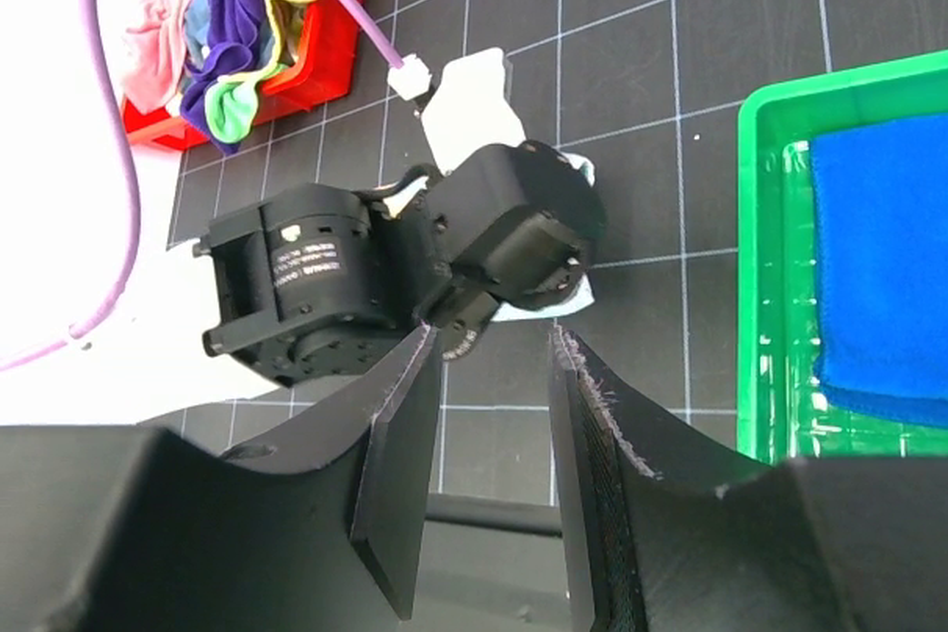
Horizontally speaking, is the royal blue towel @ (904, 190) right of the tool tip? Reply YES or NO.
Answer: YES.
does the green tray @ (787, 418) fall within 60cm of gripper tips
Reply YES or NO.
Answer: YES.
In the direction the fingers point, how far is the royal blue towel @ (904, 190) ahead of the jaws, in centimetres?
Answer: That'd be 17.5cm.
